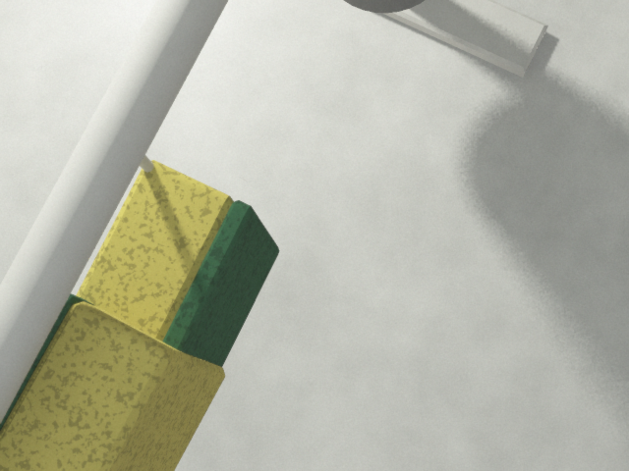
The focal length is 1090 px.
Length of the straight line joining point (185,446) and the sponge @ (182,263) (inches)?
3.8 inches

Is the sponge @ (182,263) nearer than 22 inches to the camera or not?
Yes

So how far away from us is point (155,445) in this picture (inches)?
13.0 inches

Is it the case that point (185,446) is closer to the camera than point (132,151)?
No

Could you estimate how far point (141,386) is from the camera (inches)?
11.3 inches

